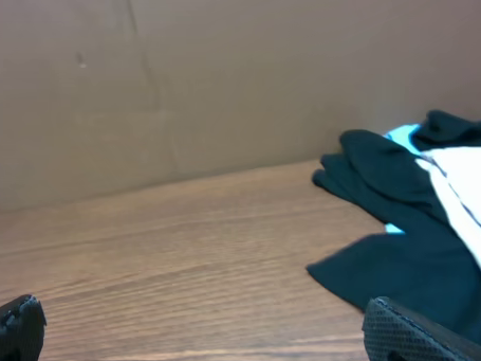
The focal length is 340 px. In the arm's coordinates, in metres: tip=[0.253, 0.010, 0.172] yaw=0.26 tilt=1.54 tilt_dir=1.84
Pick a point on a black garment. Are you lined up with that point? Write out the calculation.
Black garment: at (415, 268)
Where the gripper would land if it went straight down: below the picture
Gap right in the picture: about 0.166 m
Gap up in the picture: about 0.185 m
Picture right, in the arm's axes = (cos(yaw), sin(yaw)) = (cos(0.26), sin(0.26)) = (0.966, 0.257)
Picture up, in the arm's axes = (-sin(yaw), cos(yaw)) = (-0.257, 0.966)
Move = gap right * picture right + gap up * picture up = 0.166 * (0.966, 0.257) + 0.185 * (-0.257, 0.966) = (0.113, 0.221) m
New position = tip + move = (0.253, 0.010) + (0.113, 0.221) = (0.366, 0.231) m
Distance to move = sqrt(0.113^2 + 0.221^2) = 0.248 m
Lined up (within 0.02 m)? 0.248 >= 0.02, so no
